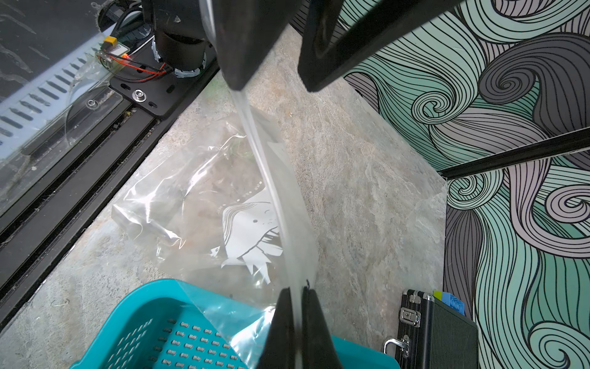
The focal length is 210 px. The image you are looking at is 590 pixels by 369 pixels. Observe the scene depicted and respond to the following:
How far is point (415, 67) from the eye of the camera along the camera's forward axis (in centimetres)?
51.7

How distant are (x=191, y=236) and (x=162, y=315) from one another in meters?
0.087

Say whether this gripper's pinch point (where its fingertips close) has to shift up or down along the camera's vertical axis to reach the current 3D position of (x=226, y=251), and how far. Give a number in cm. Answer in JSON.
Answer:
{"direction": "down", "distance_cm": 4.0}

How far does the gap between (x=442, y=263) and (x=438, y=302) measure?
186 millimetres

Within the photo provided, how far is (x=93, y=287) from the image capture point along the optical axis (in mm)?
229

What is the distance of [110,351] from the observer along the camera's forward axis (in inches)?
6.02

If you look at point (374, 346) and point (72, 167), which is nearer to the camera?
point (72, 167)

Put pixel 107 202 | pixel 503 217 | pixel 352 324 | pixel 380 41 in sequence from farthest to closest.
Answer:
pixel 503 217 → pixel 352 324 → pixel 107 202 → pixel 380 41

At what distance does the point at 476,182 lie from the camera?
0.664 metres

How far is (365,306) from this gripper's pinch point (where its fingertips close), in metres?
0.385

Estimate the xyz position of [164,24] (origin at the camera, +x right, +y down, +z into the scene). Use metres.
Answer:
(-0.160, -0.173, 0.242)

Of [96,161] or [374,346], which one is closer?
[96,161]

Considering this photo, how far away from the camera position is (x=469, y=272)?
1.837ft

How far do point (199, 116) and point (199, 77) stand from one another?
63 millimetres

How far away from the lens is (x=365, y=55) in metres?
0.077

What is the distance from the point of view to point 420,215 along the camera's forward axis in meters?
0.578

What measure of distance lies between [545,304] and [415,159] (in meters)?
0.399

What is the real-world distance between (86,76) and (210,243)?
256 mm

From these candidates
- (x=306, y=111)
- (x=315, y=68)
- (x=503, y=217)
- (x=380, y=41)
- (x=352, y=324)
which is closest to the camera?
(x=380, y=41)

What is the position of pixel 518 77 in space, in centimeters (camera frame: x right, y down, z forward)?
(48.3, -21.9, 45.9)

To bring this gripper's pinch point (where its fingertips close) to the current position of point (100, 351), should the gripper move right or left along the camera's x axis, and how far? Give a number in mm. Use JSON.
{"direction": "left", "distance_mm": 145}

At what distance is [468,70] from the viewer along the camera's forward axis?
48.2cm

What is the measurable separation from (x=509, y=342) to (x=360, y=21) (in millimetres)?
677

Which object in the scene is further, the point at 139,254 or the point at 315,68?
the point at 139,254

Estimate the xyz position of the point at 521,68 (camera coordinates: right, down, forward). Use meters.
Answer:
(0.477, -0.231, 0.445)

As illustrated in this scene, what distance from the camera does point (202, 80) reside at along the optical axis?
34.3 centimetres

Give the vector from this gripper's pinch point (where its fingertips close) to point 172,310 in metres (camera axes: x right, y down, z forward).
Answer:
(-0.154, 0.092, 0.152)
